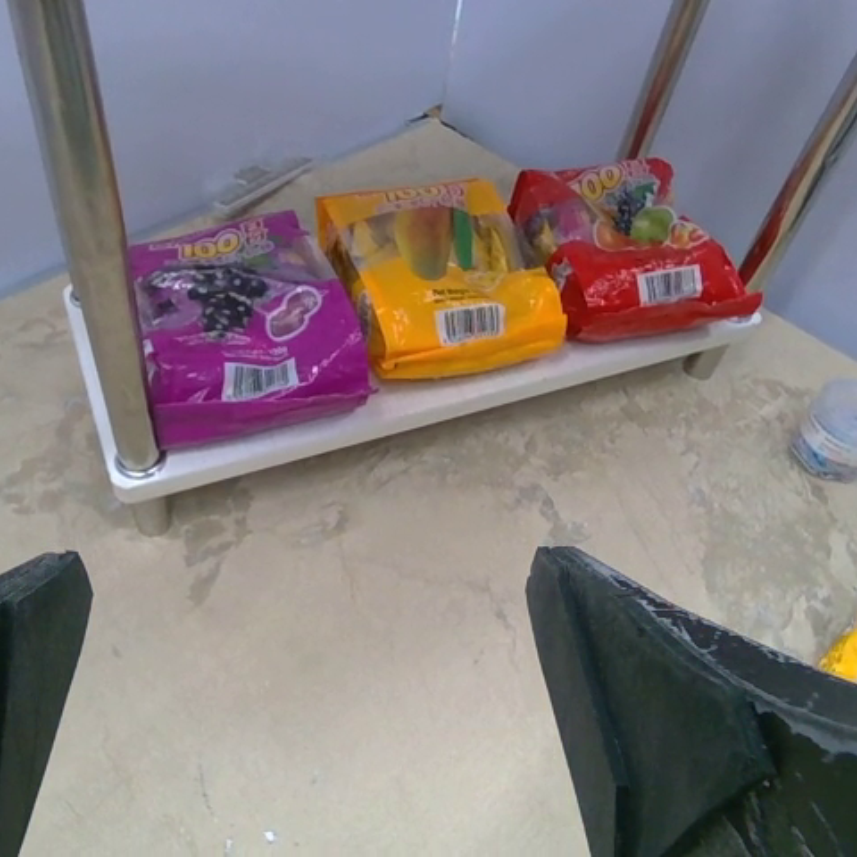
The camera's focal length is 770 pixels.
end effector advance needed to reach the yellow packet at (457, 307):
30 cm.
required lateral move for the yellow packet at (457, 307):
Right.
